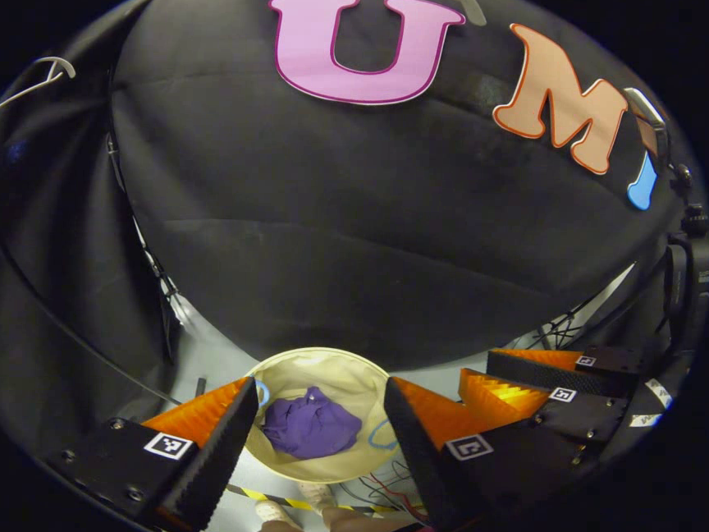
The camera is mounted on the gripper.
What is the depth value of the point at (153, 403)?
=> The camera is 0.553 m from the point at (153, 403).
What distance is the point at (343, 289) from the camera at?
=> Looks like 0.600 m.
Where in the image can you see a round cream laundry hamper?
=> (324, 355)
